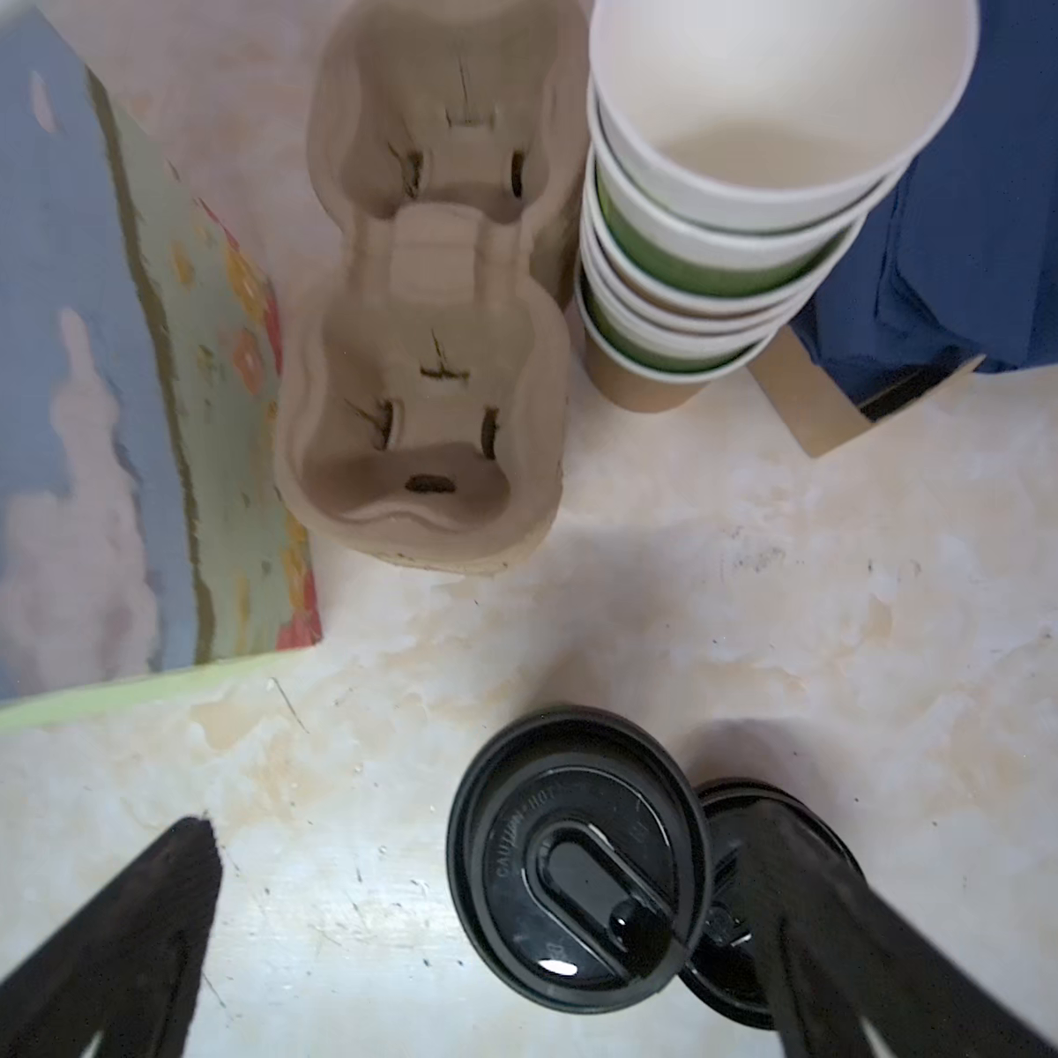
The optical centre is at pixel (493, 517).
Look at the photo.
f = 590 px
Q1. Can you work out the 3D position of the black lid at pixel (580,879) relative to the camera? Please use x right, y up, z backward and give the numbers in inches.
A1. (1.3, -4.4, -7.4)

